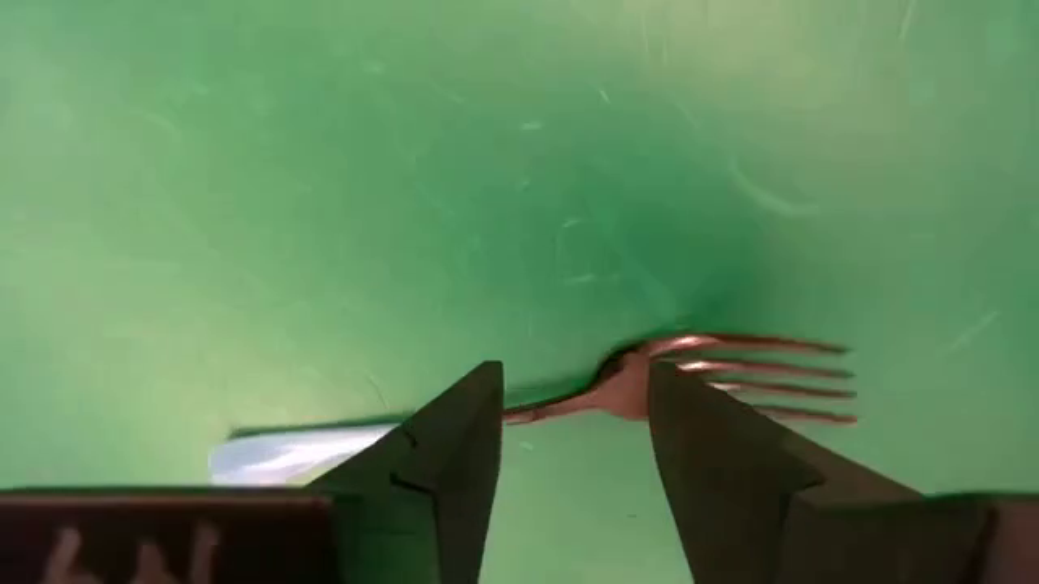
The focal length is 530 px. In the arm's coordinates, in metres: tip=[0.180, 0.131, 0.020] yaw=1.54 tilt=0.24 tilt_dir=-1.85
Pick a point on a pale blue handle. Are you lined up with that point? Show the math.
Pale blue handle: pixel (257, 461)
Spot straight below the gripper: (597, 333)
Gap right in the picture ≈ -0.110 m
Gap up in the picture ≈ -0.055 m
Picture right, in the arm's axes = (cos(yaw), sin(yaw)) = (cos(1.54), sin(1.54)) = (0.031, 1.000)
Picture up, in the arm's axes = (-sin(yaw), cos(yaw)) = (-1.000, 0.031)
Move = gap right × picture right + gap up × picture up = -0.110 × (0.031, 1.000) + (-0.055) × (-1.000, 0.031) = (0.052, -0.112) m
Goal = tip + move = (0.180, 0.131) + (0.052, -0.112) = (0.232, 0.019) m
Distance to move = √(0.052² + (-0.112)²) = 0.123 m
Lined up (within 0.02 m)? 0.123 ≥ 0.02, so no
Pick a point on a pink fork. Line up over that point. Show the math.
Pink fork: pixel (614, 395)
Spot straight below the gripper: (597, 333)
Gap right in the picture ≈ 0.005 m
Gap up in the picture ≈ -0.016 m
Picture right, in the arm's axes = (cos(yaw), sin(yaw)) = (cos(1.54), sin(1.54)) = (0.031, 1.000)
Picture up, in the arm's axes = (-sin(yaw), cos(yaw)) = (-1.000, 0.031)
Move = gap right × picture right + gap up × picture up = 0.005 × (0.031, 1.000) + (-0.016) × (-1.000, 0.031) = (0.016, 0.005) m
Goal = tip + move = (0.180, 0.131) + (0.016, 0.005) = (0.196, 0.136) m
Distance to move = √(0.016² + 0.005²) = 0.017 m
Already lined up (within 0.02 m)? 0.017 < 0.02, so yes
